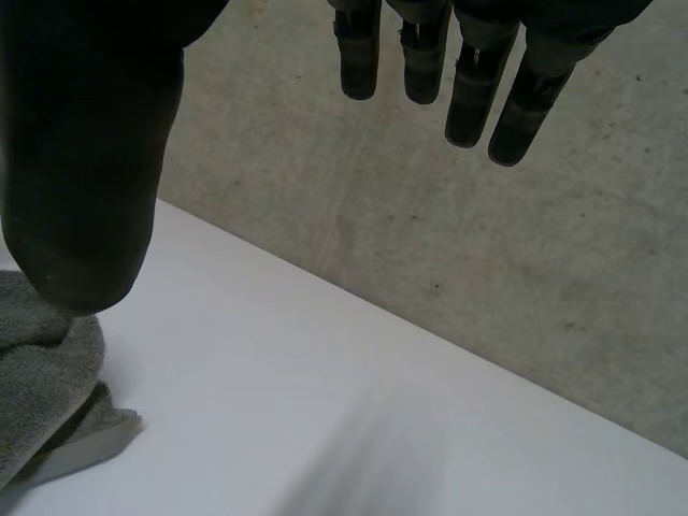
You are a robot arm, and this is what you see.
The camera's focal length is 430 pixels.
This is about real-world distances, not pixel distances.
The spot at pixel (172, 354) is how far from the spot at pixel (252, 439)?
0.142 meters

Does the spot at pixel (368, 102) appear closer to the camera than the spot at pixel (252, 439) in this picture? Yes or no?
no

I wonder if the spot at pixel (166, 337) is further away from the camera than the spot at pixel (615, 414). Yes or no?
no

For this image, determine the depth of the spot at pixel (657, 111).
0.534 meters

I need the actual distance from the spot at pixel (166, 337) to the spot at pixel (518, 359), not the on-screen one.
0.518 meters

Say whether the spot at pixel (172, 354) is located less than 1 meter from the camera that shot this. Yes or no?
yes

In this picture, how far from the camera is the spot at pixel (518, 359)?
0.664 meters

How distant is the spot at pixel (368, 102) from the spot at pixel (657, 111)?
0.394 meters

